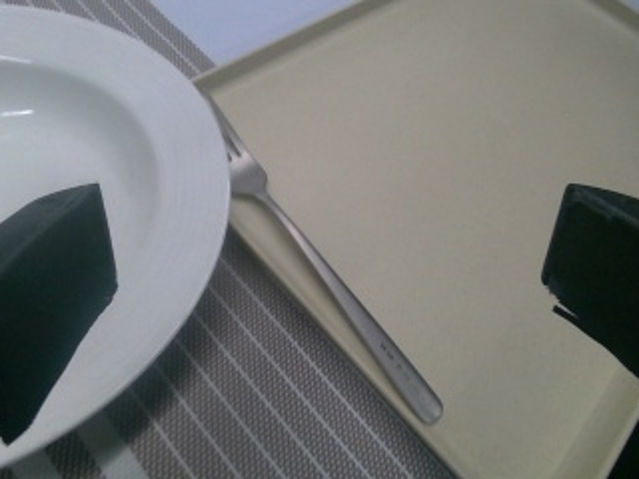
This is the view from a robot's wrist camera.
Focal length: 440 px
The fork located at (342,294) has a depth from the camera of 7.9 in.
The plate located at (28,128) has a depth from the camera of 8.1 in.
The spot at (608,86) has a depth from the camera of 12.7 in.
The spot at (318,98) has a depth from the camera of 10.2 in.
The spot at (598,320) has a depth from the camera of 3.1 in.
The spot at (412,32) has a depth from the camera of 12.0 in.
